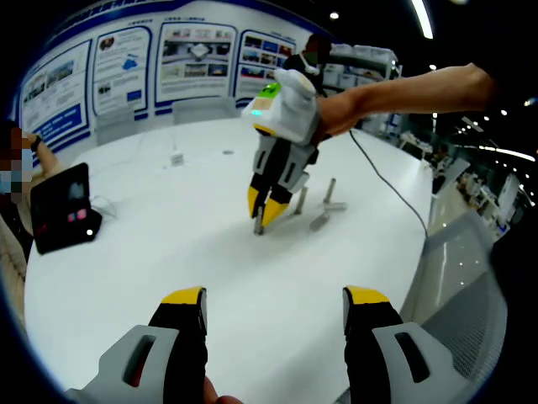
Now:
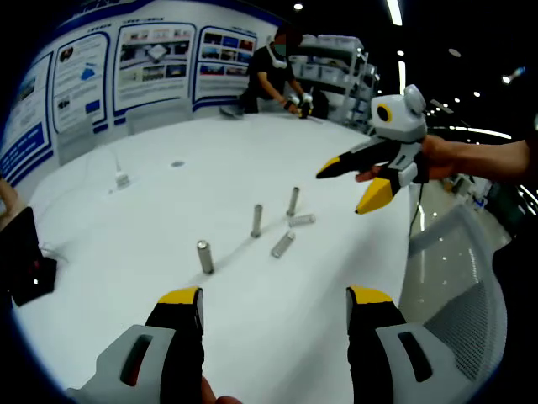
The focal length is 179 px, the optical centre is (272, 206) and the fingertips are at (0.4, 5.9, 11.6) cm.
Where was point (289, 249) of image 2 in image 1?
[324, 226]
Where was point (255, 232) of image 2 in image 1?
[298, 210]
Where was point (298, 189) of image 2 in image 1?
[334, 180]
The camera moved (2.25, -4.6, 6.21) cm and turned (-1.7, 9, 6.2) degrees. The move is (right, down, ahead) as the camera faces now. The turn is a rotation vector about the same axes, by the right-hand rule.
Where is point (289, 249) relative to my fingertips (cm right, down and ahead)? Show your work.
Match in image 1: (324, 226)
Lens distortion: small
With the camera's turn undone = (324, 226) rotated by (1.7, -9, -6.2) degrees = (296, 216)
Parallax in y = 216 - 249 = -33 px
Pixels from centre = 216 - 206 = 10 px
Depth = (focal length · move down - pixels from centre · move ahead) / parallax = (179 · (-4.6) - 10 · 6.21) / (-33) = (-823.4 - 62.1) / (-33) = -885.5 / (-33) = 26.8 cm
Right of the camera ≈ 2.7 cm
Down from the camera ≈ 6.6 cm
From the fingertips = (right, down, depth) - fingertips = (2.7, 6.6, 26.8) - (0.4, 5.9, 11.6) = (2.3, 0.7, 15.2) cm
Would the fingertips close on that exact spot? no
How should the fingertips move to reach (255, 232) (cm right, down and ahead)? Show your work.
Match in image 1: (298, 210)
Lens distortion: small
With the camera's turn undone = (298, 210) rotated by (1.7, -9, -6.2) degrees = (270, 203)
Parallax in y = 203 - 232 = -29 px
Pixels from centre = 203 - 206 = -3 px
Depth = (focal length · move down - pixels from centre · move ahead) / parallax = (179 · (-4.6) - (-3) · 6.21) / (-29) = (-823.4 - (-18.63)) / (-29) = -804.77 / (-29) = 27.8 cm
Right of the camera ≈ -2.5 cm
Down from the camera ≈ 4.2 cm
From the fingertips = (right, down, depth) - fingertips = (-2.5, 4.2, 27.8) - (0.4, 5.9, 11.6) = (-2.9, -1.7, 16.2) cm
Would the fingertips close on that exact spot? no
